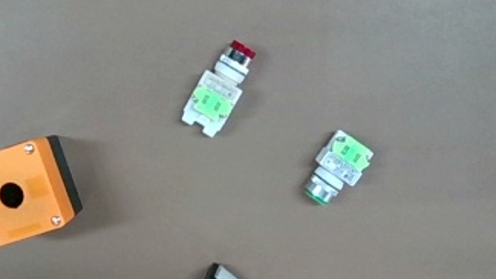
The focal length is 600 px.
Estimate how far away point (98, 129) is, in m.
0.547
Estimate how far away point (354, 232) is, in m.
0.553
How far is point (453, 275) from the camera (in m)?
0.557
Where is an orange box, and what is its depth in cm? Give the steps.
Position in the image: (22, 187)
Edges: (6, 147), (36, 234)
Span in pixels = sqrt((36 - 6)^2 + (234 - 147)^2) = 92 px
Actual span ≈ 7.6 cm
Distance from the camera = focal length * actual span / span in pixels = 600 * 7.6 / 92 = 49.6 cm
